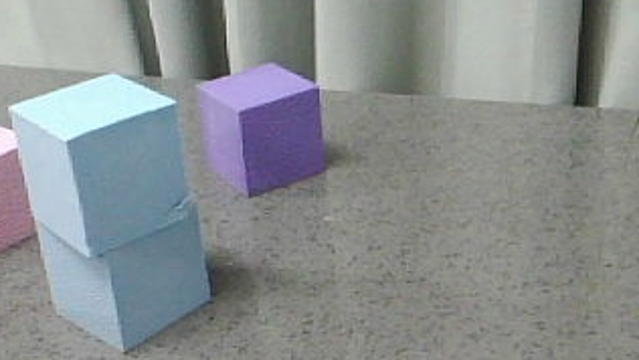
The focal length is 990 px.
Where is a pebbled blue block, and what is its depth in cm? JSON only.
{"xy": [100, 142], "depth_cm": 44.9}
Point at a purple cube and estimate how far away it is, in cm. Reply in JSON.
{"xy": [261, 112], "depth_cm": 61.5}
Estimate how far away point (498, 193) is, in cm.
60.7
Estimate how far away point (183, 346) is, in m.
0.502
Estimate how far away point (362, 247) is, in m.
0.569
